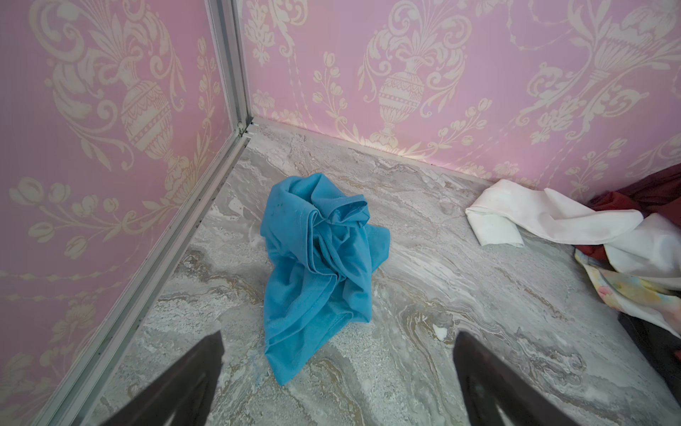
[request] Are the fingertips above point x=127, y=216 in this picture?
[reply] no
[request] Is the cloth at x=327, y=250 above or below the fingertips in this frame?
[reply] above
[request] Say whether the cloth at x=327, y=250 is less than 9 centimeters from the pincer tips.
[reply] no
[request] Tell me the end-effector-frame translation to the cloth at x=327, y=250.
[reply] left: 1.0 centimeters, down: 9.2 centimeters and forward: 18.7 centimeters
